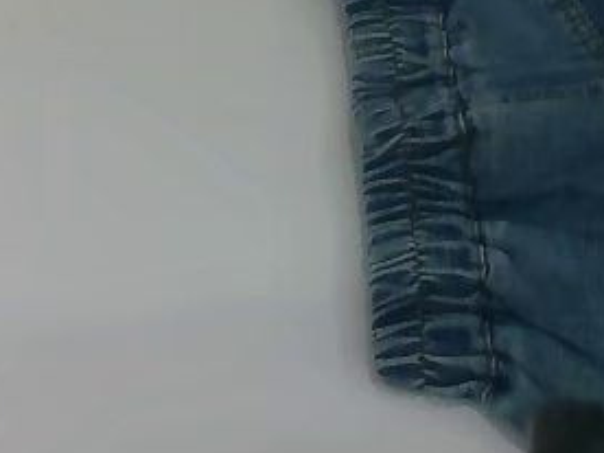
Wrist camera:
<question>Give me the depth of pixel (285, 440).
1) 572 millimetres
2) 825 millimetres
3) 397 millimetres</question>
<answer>3</answer>
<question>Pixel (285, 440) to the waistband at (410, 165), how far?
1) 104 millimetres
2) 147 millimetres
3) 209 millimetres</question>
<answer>1</answer>
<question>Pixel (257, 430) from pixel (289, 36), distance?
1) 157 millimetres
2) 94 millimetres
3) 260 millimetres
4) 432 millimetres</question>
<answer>1</answer>
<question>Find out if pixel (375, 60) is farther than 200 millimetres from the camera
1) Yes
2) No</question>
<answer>1</answer>
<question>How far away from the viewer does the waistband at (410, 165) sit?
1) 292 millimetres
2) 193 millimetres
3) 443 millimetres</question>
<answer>3</answer>
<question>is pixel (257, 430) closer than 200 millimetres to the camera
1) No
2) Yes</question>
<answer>1</answer>
